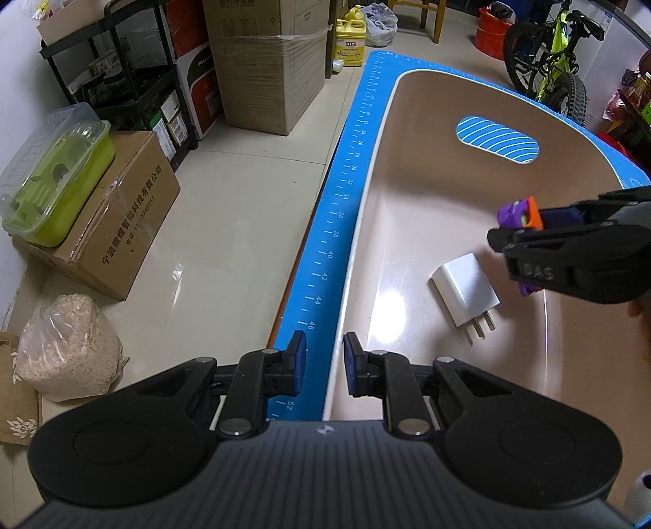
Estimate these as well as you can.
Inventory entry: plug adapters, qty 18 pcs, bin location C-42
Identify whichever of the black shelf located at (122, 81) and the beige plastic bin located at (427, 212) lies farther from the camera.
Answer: the black shelf
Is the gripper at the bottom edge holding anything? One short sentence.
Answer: No, there's nothing between its fingers.
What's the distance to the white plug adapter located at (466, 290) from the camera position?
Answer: 211 mm
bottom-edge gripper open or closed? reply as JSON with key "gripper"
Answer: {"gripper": "open"}
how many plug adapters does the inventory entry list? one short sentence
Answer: The entry lists 18 pcs of plug adapters.
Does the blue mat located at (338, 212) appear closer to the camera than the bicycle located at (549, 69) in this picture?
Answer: yes
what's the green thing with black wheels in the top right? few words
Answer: a green bicycle
